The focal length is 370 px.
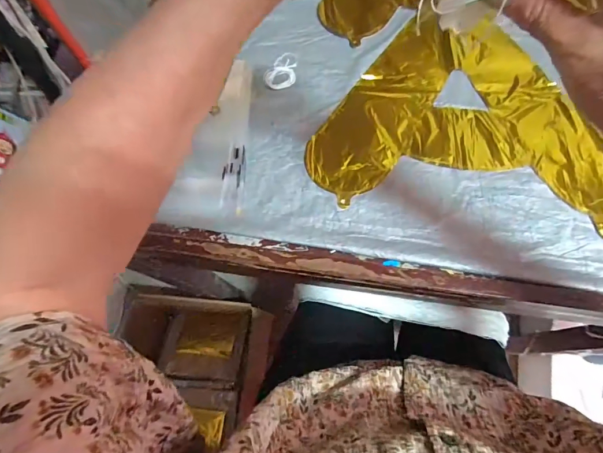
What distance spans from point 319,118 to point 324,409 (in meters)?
0.348

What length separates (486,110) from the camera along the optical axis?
19.49 inches

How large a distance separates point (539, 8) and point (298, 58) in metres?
0.401

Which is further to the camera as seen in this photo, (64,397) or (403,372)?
(403,372)

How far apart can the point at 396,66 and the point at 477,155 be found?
0.569 ft

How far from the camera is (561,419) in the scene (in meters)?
0.350

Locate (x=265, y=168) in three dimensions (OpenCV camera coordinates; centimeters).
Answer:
(-4.5, -7.5, 48.0)

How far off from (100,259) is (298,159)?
0.966ft

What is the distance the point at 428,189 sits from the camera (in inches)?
18.22

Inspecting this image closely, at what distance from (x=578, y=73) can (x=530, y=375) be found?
3.256ft

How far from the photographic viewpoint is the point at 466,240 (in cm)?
43.6

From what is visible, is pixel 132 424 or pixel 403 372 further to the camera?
pixel 403 372

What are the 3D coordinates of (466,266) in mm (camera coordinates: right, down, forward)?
(187, 44, 415)

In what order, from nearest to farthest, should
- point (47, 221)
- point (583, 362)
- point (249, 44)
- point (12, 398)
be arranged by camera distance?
1. point (12, 398)
2. point (47, 221)
3. point (249, 44)
4. point (583, 362)

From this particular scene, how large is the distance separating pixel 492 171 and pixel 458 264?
5.56 inches

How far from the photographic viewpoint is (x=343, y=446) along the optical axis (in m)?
0.260

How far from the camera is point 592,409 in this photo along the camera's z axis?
86.8cm

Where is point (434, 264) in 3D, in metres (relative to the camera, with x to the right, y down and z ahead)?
(0.151, 0.042, 0.417)

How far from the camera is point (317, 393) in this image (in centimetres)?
36.9

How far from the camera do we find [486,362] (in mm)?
560

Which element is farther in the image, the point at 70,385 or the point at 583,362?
the point at 583,362

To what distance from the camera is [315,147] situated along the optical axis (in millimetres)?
486

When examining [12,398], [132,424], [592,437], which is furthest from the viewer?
[592,437]
